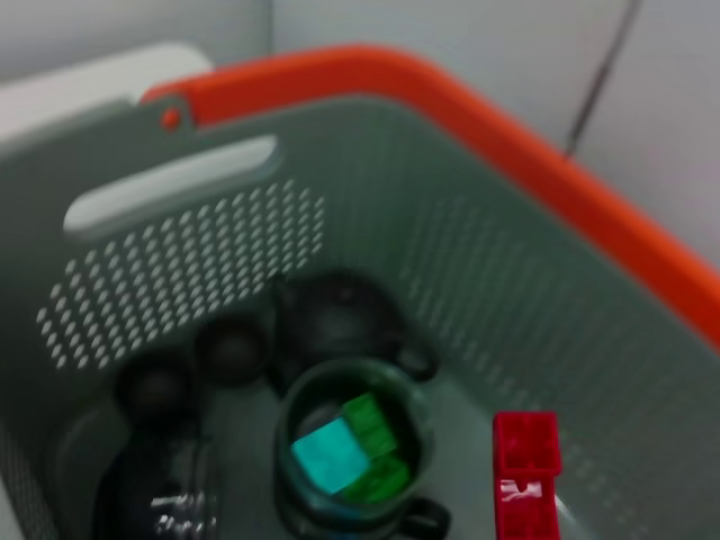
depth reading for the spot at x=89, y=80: 58.5 centimeters
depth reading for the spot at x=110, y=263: 34.2 centimeters
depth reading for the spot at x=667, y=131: 33.2 centimeters
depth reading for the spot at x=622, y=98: 34.7 centimeters
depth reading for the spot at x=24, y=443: 34.4 centimeters
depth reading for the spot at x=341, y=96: 35.1 centimeters
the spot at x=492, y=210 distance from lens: 34.1 centimeters
